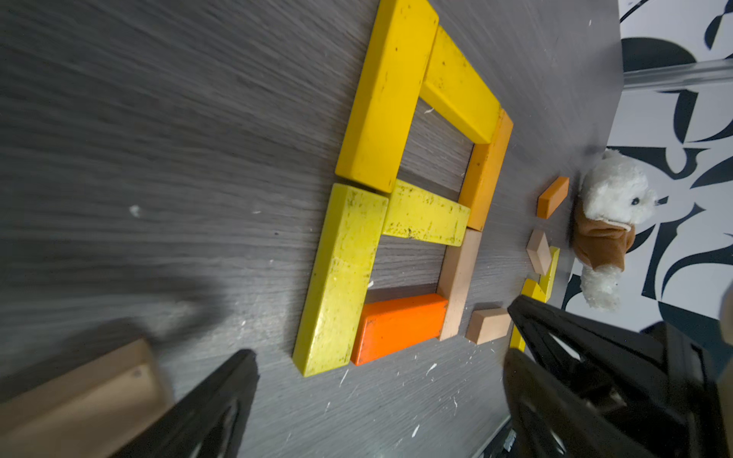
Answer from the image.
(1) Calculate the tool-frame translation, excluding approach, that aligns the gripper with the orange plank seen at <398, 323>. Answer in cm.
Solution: The sideways and vertical offset from the gripper's axis to the orange plank seen at <398, 323> is 1.7 centimeters to the right and 4.2 centimeters down.
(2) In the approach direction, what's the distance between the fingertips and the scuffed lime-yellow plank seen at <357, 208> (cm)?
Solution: Estimated 5.0 centimeters.
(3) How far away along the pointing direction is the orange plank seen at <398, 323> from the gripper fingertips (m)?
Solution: I'd say 0.057 meters.
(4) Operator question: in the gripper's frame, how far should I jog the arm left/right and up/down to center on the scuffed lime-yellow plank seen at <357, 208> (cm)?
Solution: It's 0.7 centimeters to the left and 3.7 centimeters up.
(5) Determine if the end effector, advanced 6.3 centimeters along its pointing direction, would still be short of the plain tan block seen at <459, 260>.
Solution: yes
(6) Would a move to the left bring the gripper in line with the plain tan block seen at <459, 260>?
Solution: no
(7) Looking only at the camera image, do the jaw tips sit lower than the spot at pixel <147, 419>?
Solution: No.
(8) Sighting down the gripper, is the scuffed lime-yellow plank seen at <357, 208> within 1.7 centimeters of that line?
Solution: no
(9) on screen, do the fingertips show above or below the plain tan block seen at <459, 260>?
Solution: In the image, the fingertips are below the plain tan block seen at <459, 260>.
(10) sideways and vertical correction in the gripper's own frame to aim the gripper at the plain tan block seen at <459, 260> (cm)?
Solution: To center the plain tan block seen at <459, 260> on the tool axis, the gripper moves 6.8 centimeters to the right and 2.9 centimeters down.
